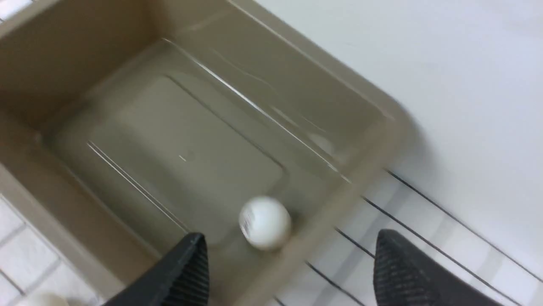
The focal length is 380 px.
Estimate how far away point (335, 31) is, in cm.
27.5
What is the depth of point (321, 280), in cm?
30.8
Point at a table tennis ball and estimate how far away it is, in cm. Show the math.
Position in the image: (264, 217)
Endpoints: (248, 240), (282, 205)
Size in the image = √((282 - 248)² + (240 - 205)²) = 49 px
True size ≈ 3.7 cm
Depth = focal length × true size / size in the image = 380 × 3.7 / 49 = 28.7 cm
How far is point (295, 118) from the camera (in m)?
0.352
